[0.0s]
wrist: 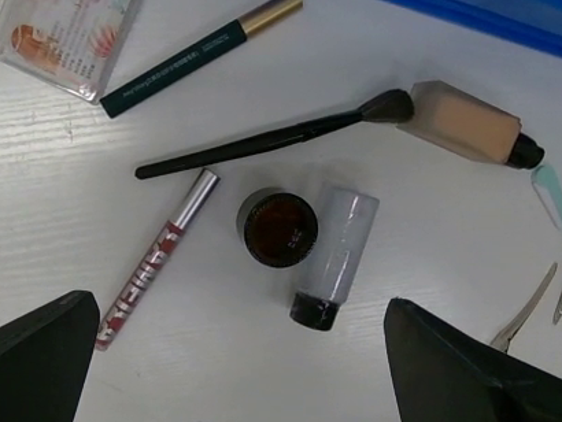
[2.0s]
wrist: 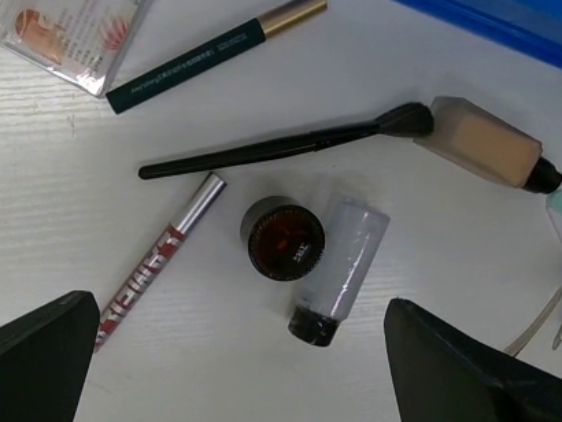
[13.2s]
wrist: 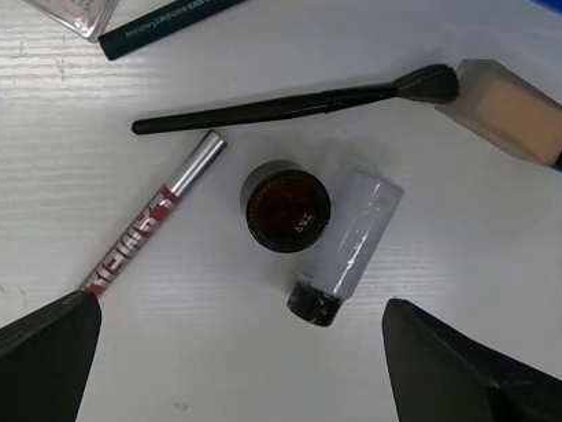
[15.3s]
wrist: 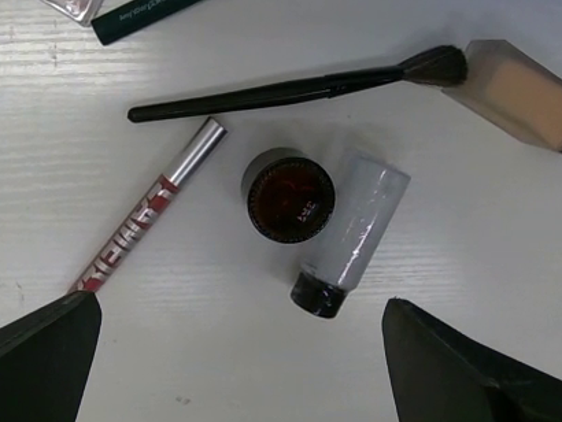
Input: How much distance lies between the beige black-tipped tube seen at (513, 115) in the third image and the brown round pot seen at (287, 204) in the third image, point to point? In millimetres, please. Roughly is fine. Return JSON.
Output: {"answer_mm": 131}
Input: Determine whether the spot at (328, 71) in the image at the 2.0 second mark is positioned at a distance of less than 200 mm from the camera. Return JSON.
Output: {"answer": false}
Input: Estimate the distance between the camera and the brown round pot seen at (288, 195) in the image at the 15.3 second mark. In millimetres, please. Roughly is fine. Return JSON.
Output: {"answer_mm": 276}
